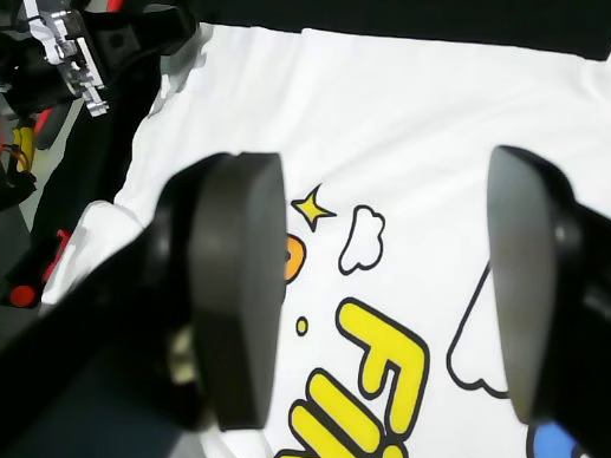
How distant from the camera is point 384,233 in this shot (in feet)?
1.07

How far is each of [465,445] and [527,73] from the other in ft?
0.52

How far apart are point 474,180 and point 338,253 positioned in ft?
0.31

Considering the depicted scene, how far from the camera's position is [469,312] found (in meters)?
0.27

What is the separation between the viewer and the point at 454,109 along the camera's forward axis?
0.986 ft

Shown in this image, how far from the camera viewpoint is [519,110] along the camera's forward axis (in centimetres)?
27.0

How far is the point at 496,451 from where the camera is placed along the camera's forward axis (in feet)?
0.82

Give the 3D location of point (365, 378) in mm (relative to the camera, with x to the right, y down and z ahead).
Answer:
(30, 71, 312)

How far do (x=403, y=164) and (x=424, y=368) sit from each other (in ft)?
0.33

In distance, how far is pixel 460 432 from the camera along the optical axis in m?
0.26

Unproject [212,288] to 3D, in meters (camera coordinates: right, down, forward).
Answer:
(-0.011, 0.007, 0.082)

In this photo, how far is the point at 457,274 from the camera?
28.2 centimetres

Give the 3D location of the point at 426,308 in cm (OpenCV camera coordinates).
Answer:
(5.5, 3.6, 29.2)

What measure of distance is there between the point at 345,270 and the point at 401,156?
0.07 metres

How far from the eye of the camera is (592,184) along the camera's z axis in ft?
0.77

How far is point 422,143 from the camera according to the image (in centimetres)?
31.4
